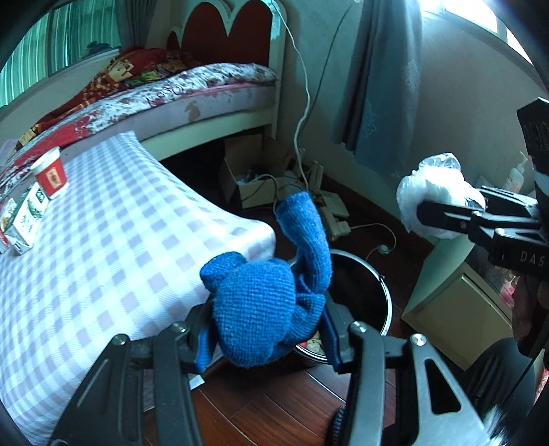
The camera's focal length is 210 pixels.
Query: How far from the camera would you say pixel x=94, y=189 is in centimeters? Format: JSON
Result: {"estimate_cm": 23.8}
Query: Tell me how far into the scene pixel x=358, y=79 sits, measured from the camera. Use centimeters. Format: JSON
Result: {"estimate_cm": 47.3}
Query: Which has more distance from the camera: pixel x=288, y=112 or pixel x=343, y=284? Format: JSON
Result: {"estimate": "pixel x=288, y=112"}
Query: What's the distance to pixel x=396, y=315 from the camera position in centimeters? Format: JSON
Result: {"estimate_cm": 56.6}
Query: Looking at this photo, would you say pixel x=153, y=248 is nearer to the camera than pixel x=140, y=307? Format: JSON
Result: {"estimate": false}
Query: Measure how far pixel x=343, y=284 and pixel x=288, y=112 are from each other. Use centimeters. Format: JSON
Result: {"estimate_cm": 82.3}
